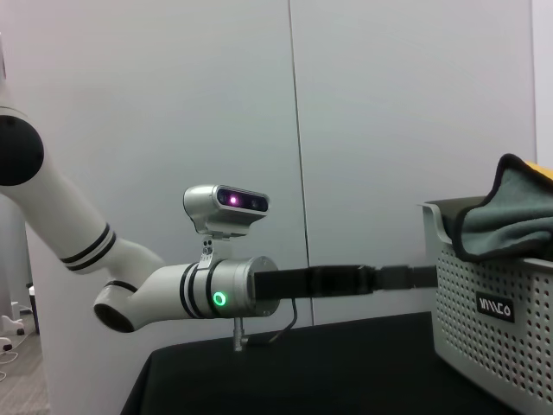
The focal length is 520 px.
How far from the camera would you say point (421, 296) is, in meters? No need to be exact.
0.87
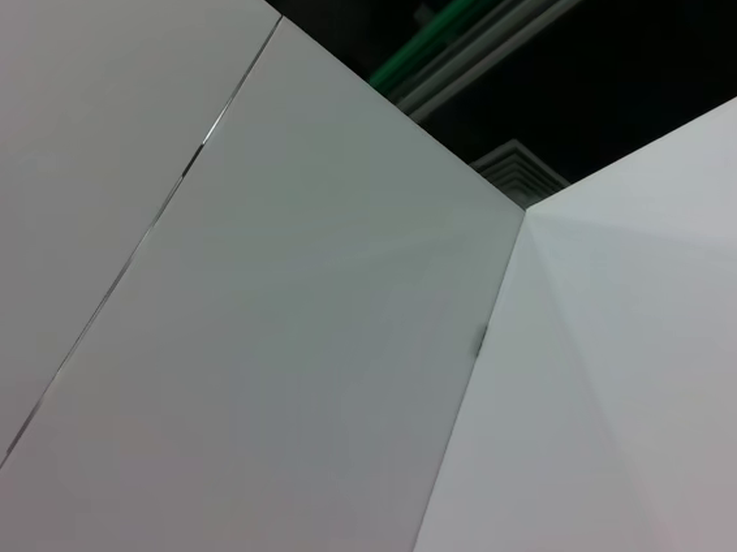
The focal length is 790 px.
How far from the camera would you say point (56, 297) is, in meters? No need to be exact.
0.69
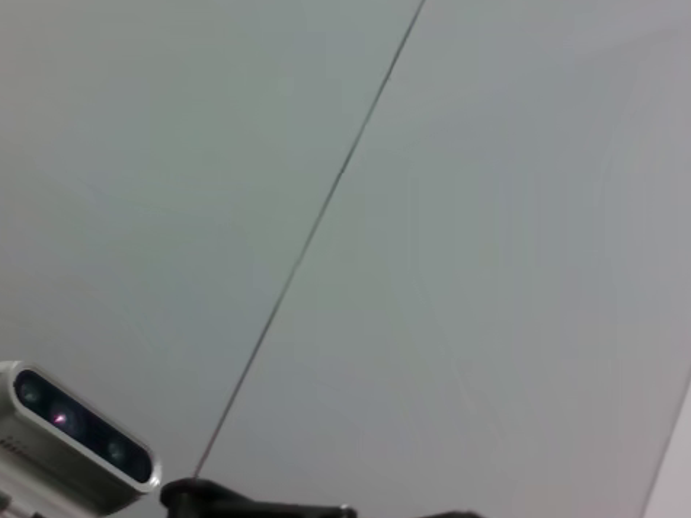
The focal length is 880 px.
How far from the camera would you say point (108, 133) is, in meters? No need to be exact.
0.70
